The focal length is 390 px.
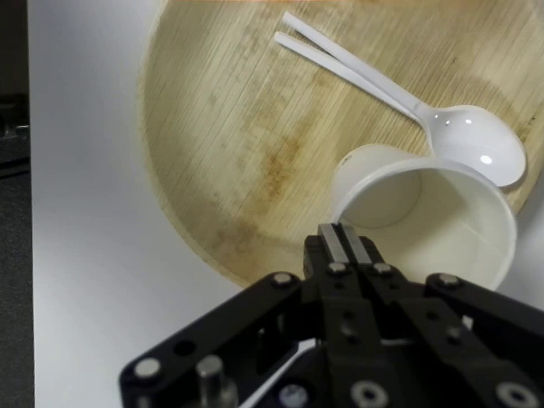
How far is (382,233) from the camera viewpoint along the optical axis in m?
0.261

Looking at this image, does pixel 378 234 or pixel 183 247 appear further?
pixel 183 247

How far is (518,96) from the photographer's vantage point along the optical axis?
0.716 feet

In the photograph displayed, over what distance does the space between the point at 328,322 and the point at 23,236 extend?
63.65 inches

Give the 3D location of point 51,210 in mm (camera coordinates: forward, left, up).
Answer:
(367, 212, -6)

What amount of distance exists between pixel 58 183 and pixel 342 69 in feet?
0.904

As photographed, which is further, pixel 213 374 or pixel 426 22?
pixel 426 22

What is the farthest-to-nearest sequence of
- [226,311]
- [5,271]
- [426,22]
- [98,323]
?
[5,271] > [98,323] > [426,22] > [226,311]

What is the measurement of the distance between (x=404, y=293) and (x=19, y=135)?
0.433 meters

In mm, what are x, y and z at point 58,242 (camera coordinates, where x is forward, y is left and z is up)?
(376, 210, -38)

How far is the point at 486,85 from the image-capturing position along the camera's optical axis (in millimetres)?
227

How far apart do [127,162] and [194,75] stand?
0.374 ft

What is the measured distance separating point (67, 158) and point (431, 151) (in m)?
0.303

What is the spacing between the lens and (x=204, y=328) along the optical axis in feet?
0.319

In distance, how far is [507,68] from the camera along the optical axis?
0.710 feet

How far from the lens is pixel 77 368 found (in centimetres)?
41.7

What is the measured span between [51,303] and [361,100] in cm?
36.8

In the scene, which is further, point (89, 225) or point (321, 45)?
point (89, 225)

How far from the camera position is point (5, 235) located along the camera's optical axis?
1425 millimetres

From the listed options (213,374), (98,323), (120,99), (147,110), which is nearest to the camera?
(213,374)

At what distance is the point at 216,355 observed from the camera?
0.091 metres

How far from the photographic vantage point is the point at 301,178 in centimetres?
27.8

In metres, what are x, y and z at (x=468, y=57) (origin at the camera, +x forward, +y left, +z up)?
(0.225, -0.112, 0.084)
